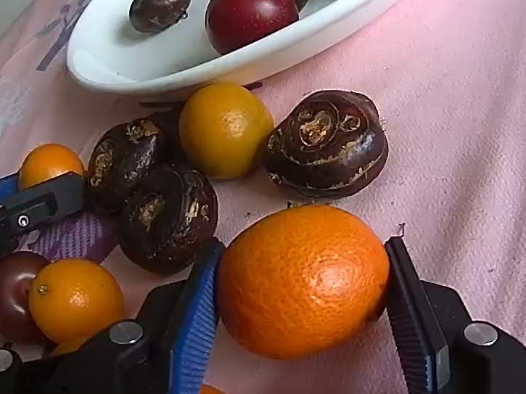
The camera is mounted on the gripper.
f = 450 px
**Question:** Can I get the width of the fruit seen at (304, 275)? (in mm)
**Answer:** 41

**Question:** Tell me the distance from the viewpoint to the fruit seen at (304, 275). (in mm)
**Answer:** 94

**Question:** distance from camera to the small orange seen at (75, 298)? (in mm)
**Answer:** 133

